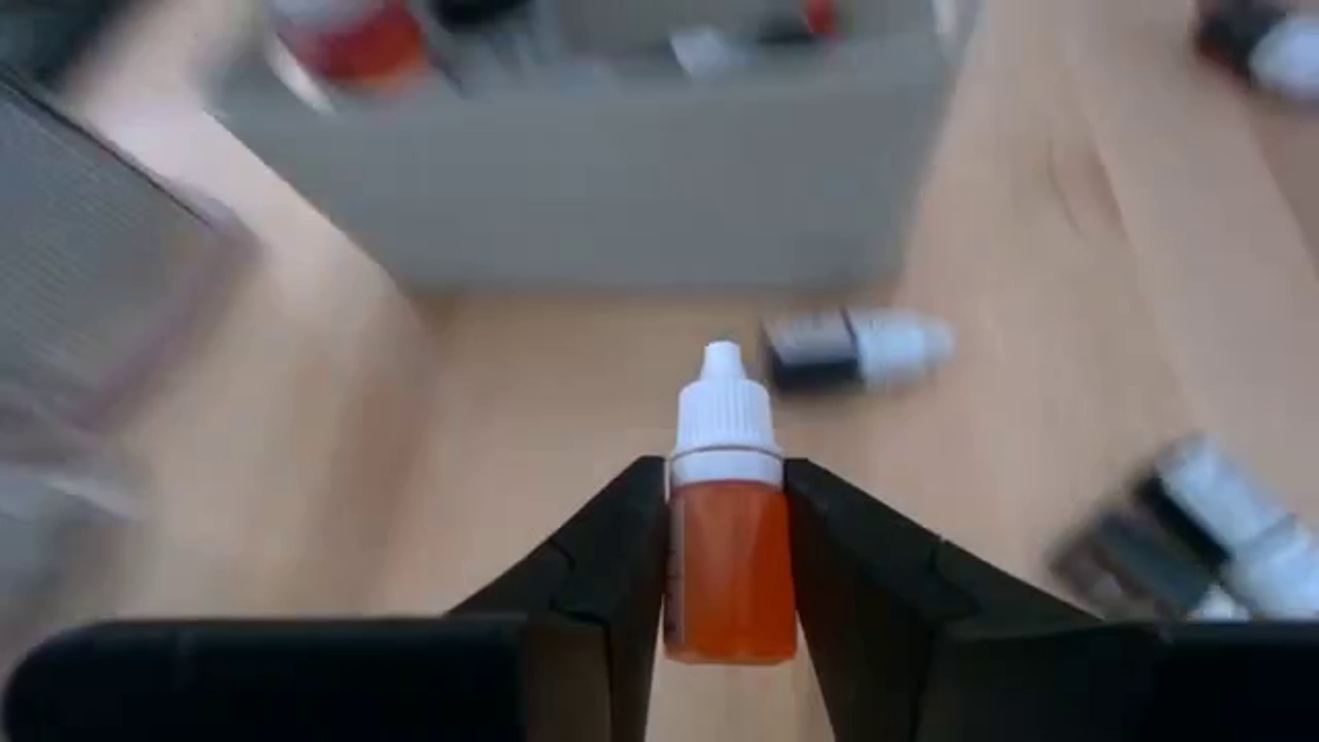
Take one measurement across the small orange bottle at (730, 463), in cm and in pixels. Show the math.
True span ≈ 5.2 cm
Edges: (730, 343), (730, 662)
Apparent span = 662 - 343 = 319 px
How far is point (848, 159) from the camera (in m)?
0.148
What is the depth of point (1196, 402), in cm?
16.0
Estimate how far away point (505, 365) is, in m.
0.204
